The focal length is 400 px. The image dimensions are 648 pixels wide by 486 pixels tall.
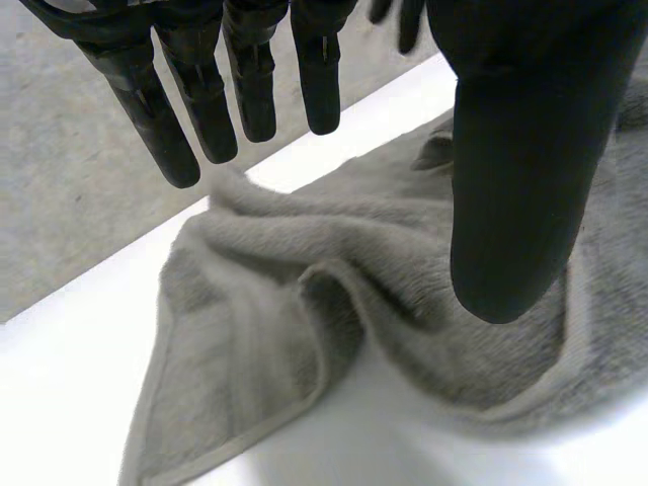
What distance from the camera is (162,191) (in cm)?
67.1

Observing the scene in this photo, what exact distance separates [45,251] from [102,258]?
0.259 feet

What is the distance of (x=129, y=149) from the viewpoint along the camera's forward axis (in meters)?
0.633

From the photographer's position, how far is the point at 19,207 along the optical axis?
577 mm

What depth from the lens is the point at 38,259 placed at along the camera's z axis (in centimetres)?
60.2

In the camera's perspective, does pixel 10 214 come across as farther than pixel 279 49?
No

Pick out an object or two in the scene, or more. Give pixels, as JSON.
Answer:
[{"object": "towel", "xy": [305, 304]}]

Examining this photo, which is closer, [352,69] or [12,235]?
[12,235]

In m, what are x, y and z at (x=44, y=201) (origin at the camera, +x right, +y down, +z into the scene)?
(-0.421, -0.066, 0.590)

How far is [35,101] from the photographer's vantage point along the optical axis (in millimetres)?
562

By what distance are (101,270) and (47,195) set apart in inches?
5.55

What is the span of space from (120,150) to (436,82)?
552 millimetres

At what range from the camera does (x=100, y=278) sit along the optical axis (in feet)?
1.824

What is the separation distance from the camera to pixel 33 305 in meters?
0.586

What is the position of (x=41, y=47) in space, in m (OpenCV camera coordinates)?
(-0.398, -0.280, 0.552)

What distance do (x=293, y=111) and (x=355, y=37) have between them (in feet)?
0.678

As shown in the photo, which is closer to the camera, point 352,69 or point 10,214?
point 10,214

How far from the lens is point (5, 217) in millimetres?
571
